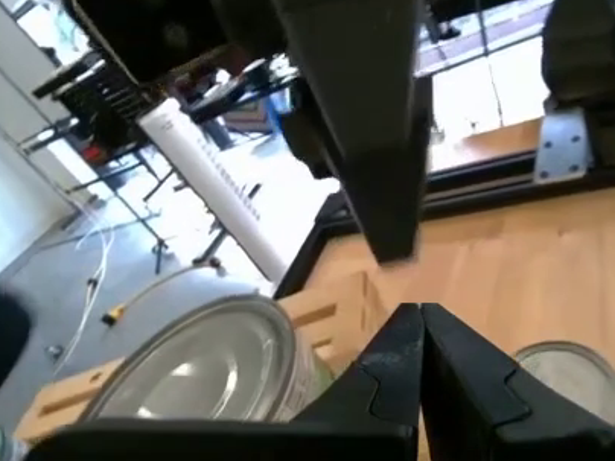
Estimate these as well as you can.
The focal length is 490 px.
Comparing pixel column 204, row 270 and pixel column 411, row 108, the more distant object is pixel column 204, row 270.
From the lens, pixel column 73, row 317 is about 3.31 meters away.
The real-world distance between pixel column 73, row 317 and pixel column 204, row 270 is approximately 1.06 meters.
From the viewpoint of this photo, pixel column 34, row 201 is 4.76 meters away.
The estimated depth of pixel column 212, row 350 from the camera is 0.17 meters.
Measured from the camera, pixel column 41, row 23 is 3.82 meters away.
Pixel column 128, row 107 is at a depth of 2.25 meters.
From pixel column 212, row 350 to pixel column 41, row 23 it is 4.37 meters.
